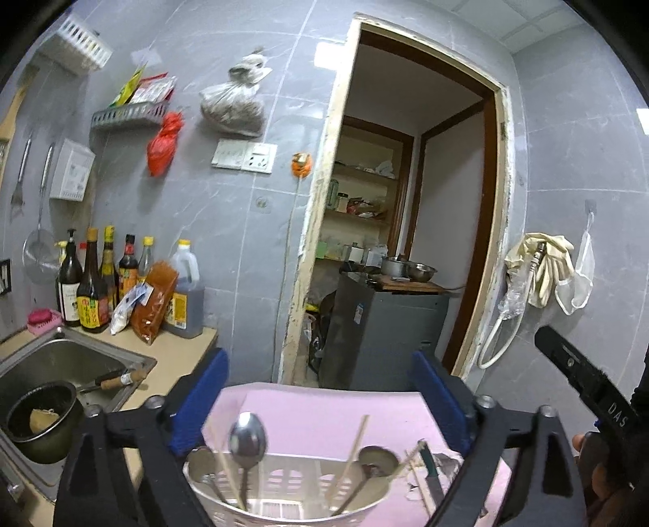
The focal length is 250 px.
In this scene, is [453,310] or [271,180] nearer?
[271,180]

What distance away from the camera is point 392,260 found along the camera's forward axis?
57.49 inches

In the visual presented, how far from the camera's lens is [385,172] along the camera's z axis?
6.259ft

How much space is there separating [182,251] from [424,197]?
5.584 ft

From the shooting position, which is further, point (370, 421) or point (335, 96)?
point (335, 96)

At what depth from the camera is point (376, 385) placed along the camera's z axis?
1.259 metres

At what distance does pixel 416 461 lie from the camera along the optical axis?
33.3cm

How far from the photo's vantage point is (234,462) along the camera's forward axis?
185 millimetres

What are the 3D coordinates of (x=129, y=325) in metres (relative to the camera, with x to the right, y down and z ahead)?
(-0.542, 0.122, 0.550)

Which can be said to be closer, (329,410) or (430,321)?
(329,410)

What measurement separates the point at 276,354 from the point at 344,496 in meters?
0.562

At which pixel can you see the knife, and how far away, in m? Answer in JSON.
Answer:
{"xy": [429, 474], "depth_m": 0.296}

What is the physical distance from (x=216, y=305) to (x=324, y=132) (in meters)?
0.592

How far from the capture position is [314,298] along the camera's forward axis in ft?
6.675

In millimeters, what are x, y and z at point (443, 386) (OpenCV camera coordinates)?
(46, 39, 81)

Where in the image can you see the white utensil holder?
(283, 503)

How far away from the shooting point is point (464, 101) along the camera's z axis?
3.556 ft

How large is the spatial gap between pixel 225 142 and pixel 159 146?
190mm

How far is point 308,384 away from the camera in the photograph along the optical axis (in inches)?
68.57
